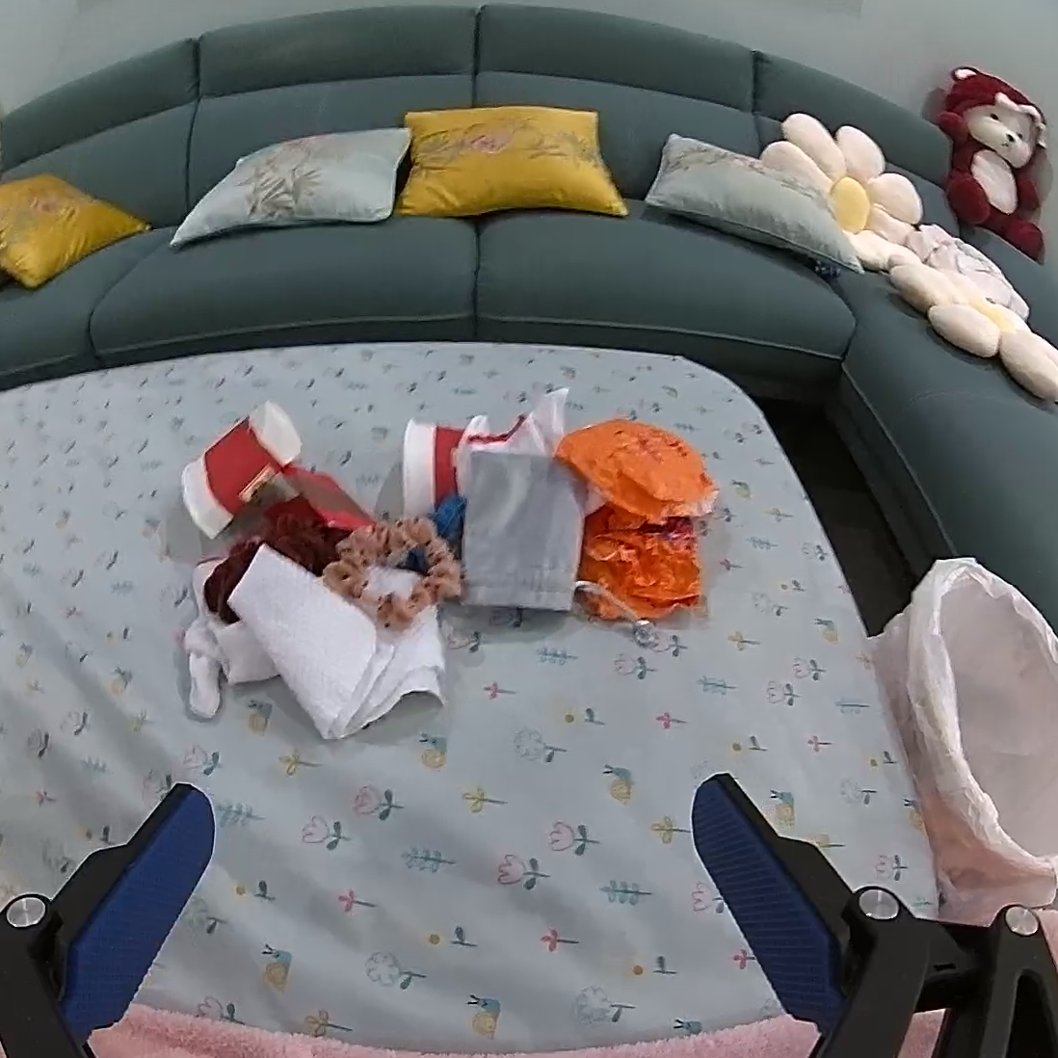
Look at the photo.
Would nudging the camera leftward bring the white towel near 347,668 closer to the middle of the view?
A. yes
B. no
A
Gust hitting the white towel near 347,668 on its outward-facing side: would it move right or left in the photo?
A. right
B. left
A
